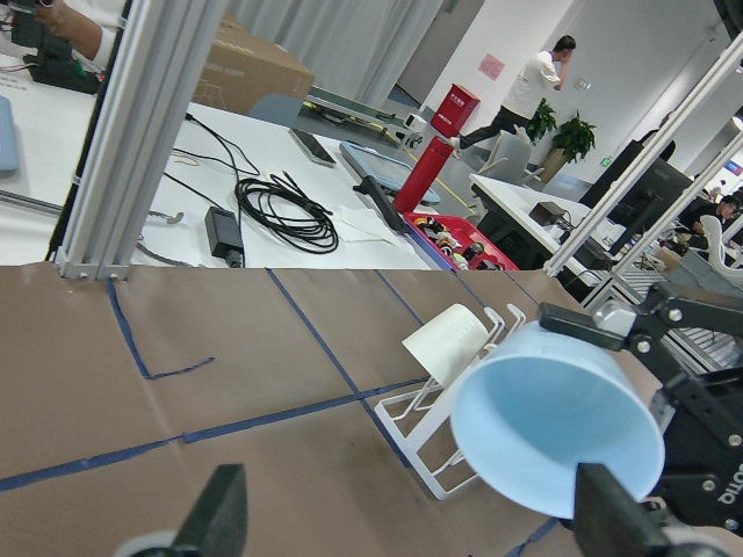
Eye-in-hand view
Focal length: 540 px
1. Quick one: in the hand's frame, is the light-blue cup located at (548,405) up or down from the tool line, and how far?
down by 1.1 in
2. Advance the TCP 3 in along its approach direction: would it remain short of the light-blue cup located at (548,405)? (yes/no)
yes
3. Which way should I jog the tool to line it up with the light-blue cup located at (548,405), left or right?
right
